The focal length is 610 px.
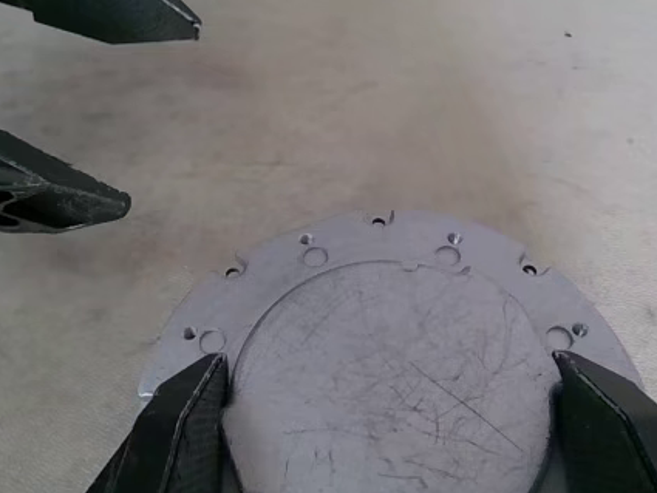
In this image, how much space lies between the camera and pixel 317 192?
193 millimetres

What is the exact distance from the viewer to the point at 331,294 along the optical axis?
0.110 metres

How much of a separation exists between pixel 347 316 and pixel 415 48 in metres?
0.160

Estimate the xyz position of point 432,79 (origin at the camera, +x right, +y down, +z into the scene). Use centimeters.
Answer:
(3.8, -6.0, 22.5)

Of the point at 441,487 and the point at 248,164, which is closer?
the point at 441,487

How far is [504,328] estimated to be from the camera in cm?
10.4

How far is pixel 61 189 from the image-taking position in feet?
0.411

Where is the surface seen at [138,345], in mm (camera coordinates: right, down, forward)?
(-50, 26, 158)

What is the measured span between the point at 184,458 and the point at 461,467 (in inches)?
1.62

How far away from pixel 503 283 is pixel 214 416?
0.058 m

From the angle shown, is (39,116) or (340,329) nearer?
(340,329)

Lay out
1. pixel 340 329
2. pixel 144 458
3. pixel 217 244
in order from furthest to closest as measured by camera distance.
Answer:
pixel 217 244
pixel 340 329
pixel 144 458

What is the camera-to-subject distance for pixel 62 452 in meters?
0.141

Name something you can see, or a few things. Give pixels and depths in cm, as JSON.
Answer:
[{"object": "lid", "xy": [391, 408], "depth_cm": 9.5}]

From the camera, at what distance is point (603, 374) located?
9.3 centimetres

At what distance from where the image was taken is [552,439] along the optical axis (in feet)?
0.312

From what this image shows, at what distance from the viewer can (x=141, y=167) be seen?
0.663ft

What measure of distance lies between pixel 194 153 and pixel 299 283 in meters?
0.108
